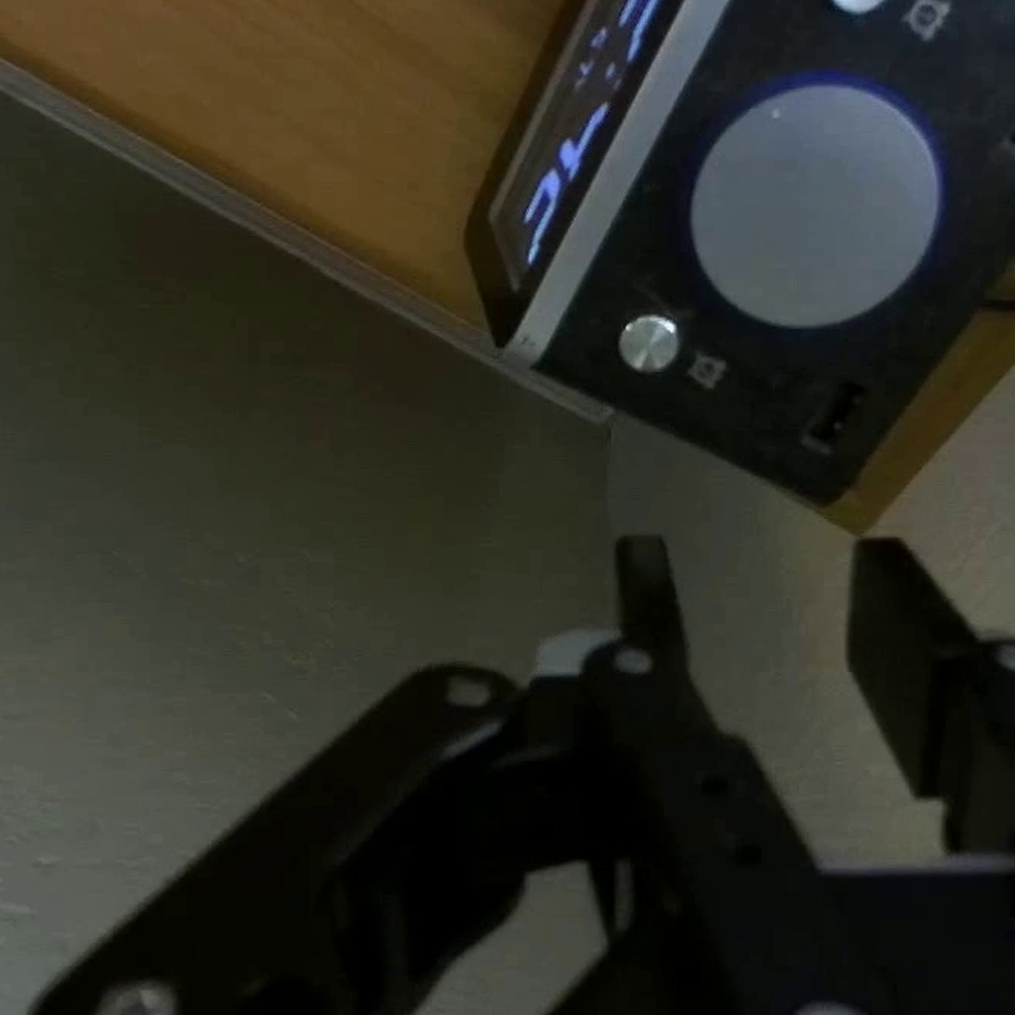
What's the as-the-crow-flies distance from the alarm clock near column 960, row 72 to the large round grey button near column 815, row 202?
1.1in

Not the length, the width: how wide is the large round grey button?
1.5in

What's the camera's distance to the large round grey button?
7.0in

